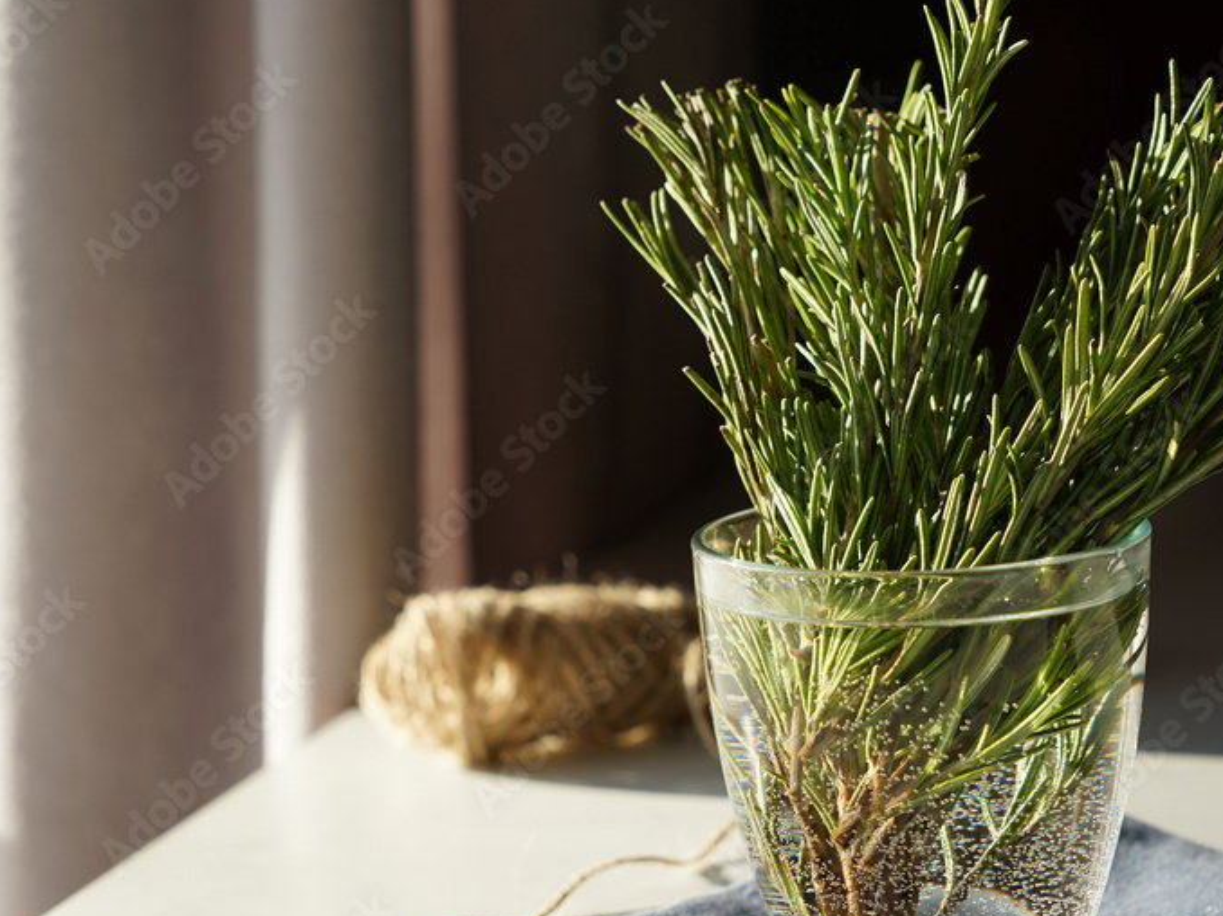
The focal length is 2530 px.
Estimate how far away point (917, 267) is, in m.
0.47
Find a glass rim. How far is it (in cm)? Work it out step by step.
Location: (915, 572)
Endpoints: (691, 550), (1146, 540)
Span in the image = √((1146 - 691)² + (550 - 540)²) = 455 px
Real span ≈ 8.5 cm
Depth = focal length × real span / span in the image = 2530 × 8.5 / 455 = 47.3 cm
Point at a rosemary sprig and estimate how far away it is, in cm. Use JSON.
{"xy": [971, 428], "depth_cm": 47.5}
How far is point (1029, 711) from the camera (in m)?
0.46
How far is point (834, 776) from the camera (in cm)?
46.6
